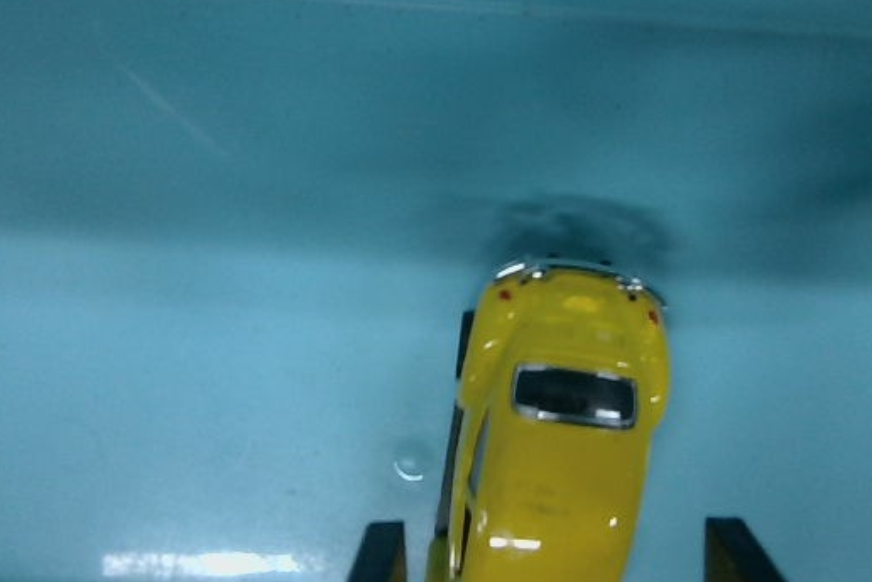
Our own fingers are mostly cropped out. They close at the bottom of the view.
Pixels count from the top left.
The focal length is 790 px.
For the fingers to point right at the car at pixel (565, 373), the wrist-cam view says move up.
